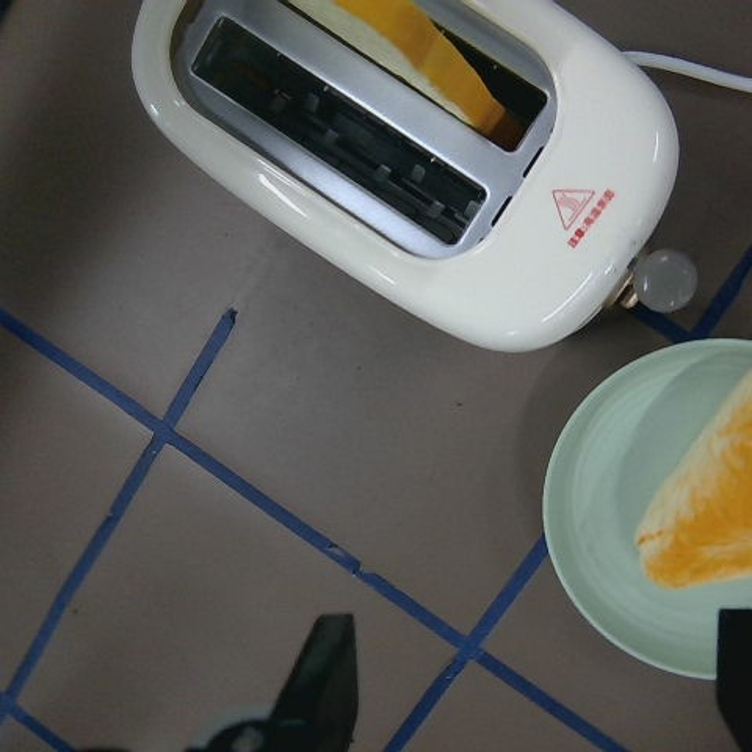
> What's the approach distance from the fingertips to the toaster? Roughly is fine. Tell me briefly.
13 centimeters from the fingertips.
